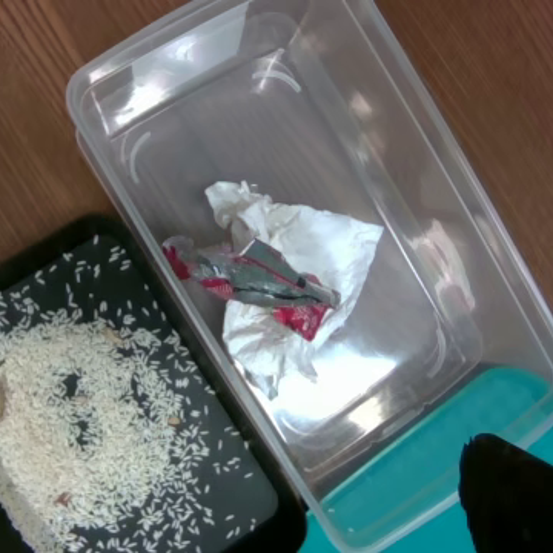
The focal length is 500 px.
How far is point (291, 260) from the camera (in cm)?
35.7
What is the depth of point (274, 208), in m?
0.338
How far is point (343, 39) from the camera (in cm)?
32.7
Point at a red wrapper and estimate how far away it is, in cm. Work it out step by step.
Location: (248, 284)
Edge pixels: (237, 300), (264, 244)
Size in pixels = √((264 - 237)² + (300 - 244)²) = 62 px
True size ≈ 3.8 cm
Distance from the camera = focal length × true size / size in pixels = 500 × 3.8 / 62 = 30.6 cm
